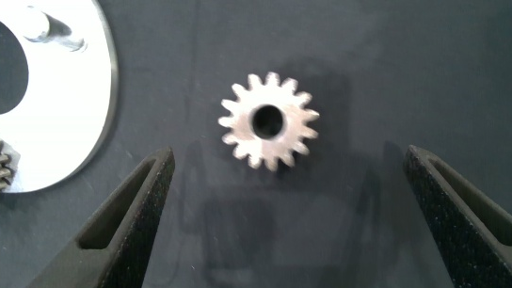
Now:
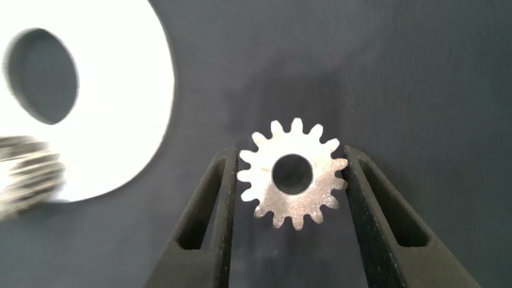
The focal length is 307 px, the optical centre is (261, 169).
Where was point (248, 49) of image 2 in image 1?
[190, 25]
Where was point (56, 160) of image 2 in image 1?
[4, 150]
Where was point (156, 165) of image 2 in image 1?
[108, 150]
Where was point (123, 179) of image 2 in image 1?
[74, 166]
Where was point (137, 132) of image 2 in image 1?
[84, 116]
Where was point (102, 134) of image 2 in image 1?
[49, 120]
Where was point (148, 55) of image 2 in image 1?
[88, 36]
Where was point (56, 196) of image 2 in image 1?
[10, 187]
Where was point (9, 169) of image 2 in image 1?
out of view
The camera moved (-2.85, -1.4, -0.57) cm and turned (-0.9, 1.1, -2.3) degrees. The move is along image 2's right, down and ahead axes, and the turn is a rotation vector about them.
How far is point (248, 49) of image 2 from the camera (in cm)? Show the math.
In image 1: (190, 25)
Lens distortion: small
Without the rotation = (190, 25) rotated by (0.9, -1.1, 2.3) degrees = (189, 16)
Disparity in x = 189 - 248 = -59 px
Pixels from centre = 189 - 261 = -72 px
Depth = (focal length * move right - pixels from centre * move ahead) / disparity = (307 * (-2.85) - (-72) * (-0.57)) / (-59) = (-874.95 - 41.04) / (-59) = -915.99 / (-59) = 15.5 cm
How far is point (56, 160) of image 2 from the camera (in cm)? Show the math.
In image 1: (4, 150)
Lens distortion: small
Without the rotation = (4, 150) rotated by (0.9, -1.1, 2.3) degrees = (-5, 134)
Disparity in x = -5 - 56 = -61 px
Pixels from centre = -5 - 261 = -266 px
Depth = (focal length * move right - pixels from centre * move ahead) / disparity = (307 * (-2.85) - (-266) * (-0.57)) / (-61) = (-874.95 - 151.62) / (-61) = -1026.57 / (-61) = 16.8 cm
